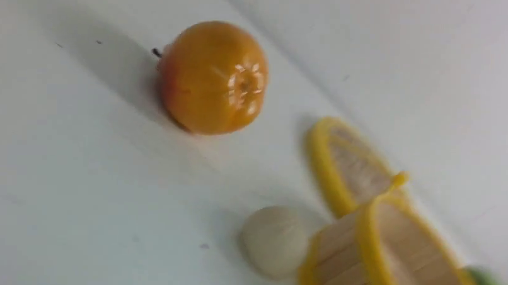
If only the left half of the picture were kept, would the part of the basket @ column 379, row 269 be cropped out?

yes

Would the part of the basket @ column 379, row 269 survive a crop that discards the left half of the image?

yes

